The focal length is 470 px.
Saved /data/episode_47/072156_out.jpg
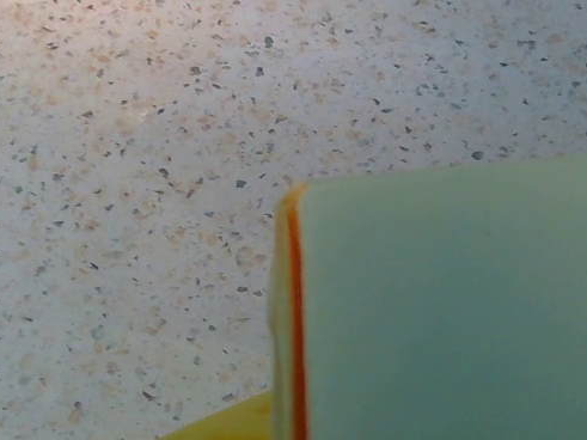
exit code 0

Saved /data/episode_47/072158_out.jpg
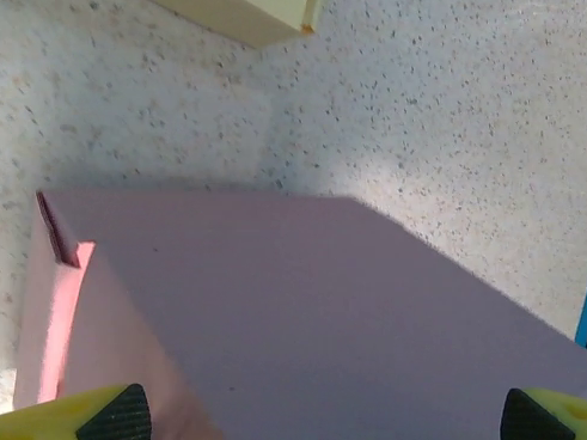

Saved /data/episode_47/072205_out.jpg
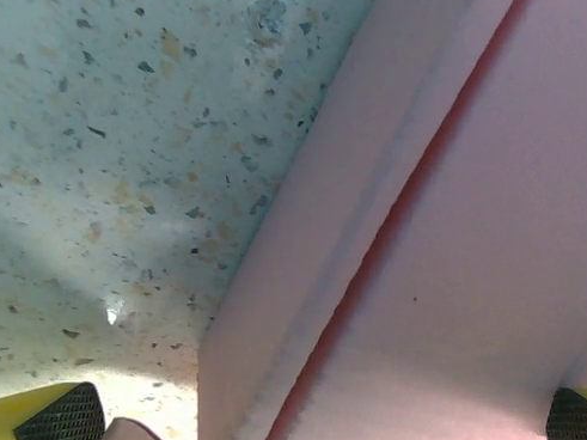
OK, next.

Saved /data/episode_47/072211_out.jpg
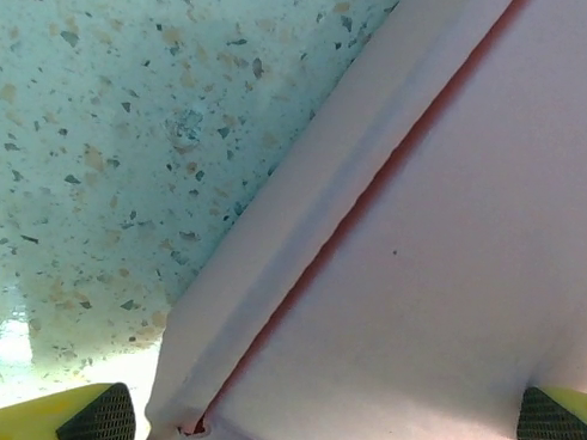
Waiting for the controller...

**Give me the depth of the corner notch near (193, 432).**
I'd say 2.9 inches.

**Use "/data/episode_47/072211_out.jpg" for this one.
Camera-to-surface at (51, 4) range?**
Its depth is about 3.4 inches.

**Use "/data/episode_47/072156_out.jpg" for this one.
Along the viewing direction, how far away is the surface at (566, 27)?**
The depth is 6.0 inches.

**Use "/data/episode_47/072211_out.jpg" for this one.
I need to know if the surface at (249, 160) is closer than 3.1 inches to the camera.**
no

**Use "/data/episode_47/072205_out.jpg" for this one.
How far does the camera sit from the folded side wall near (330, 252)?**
Close to 2.8 inches.

